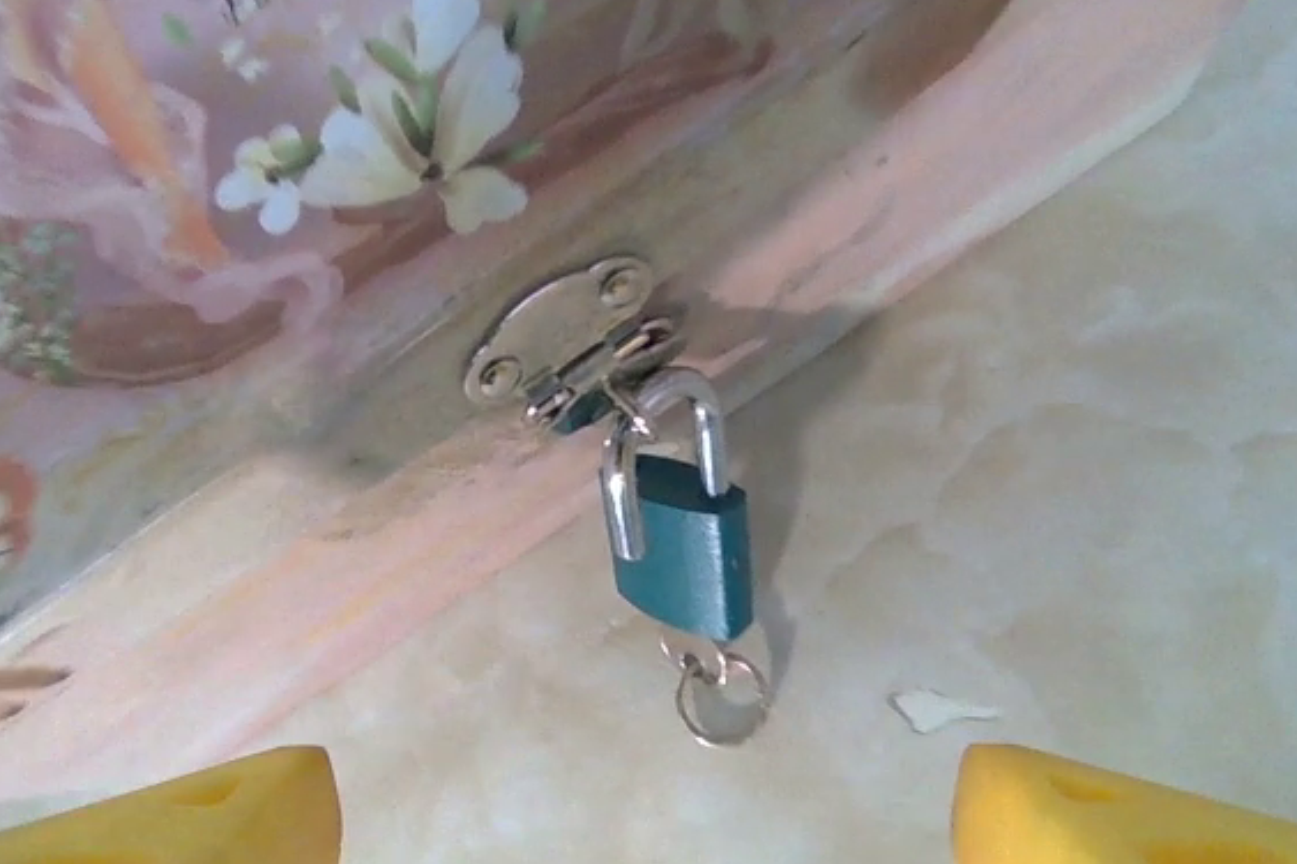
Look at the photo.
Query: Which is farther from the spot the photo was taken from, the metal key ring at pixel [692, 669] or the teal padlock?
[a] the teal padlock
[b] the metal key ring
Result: [b] the metal key ring
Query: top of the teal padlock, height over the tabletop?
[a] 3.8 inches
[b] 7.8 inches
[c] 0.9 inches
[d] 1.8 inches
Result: [d] 1.8 inches
